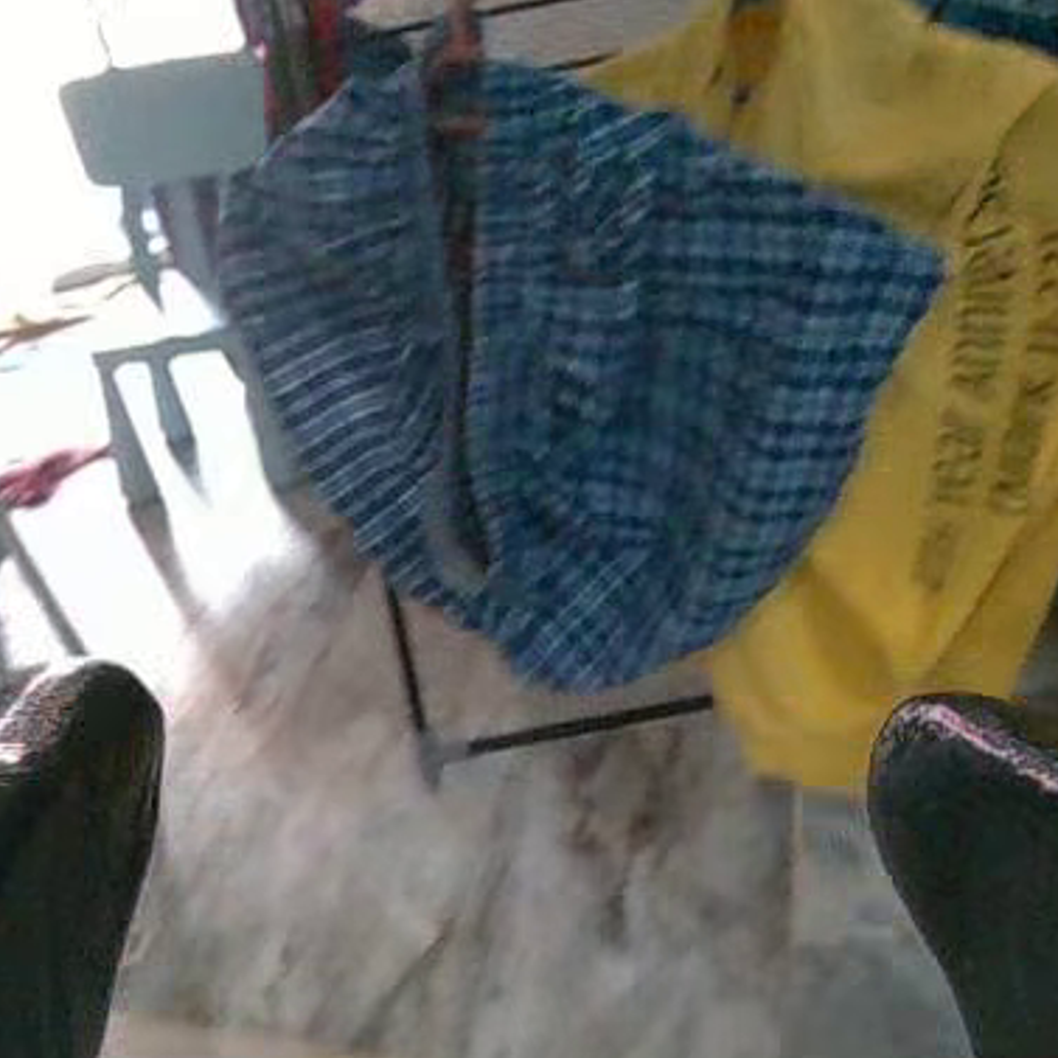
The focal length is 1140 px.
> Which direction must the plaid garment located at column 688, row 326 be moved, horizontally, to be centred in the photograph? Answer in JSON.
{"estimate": "left"}
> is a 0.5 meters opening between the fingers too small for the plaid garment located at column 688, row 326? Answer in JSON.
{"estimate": false}
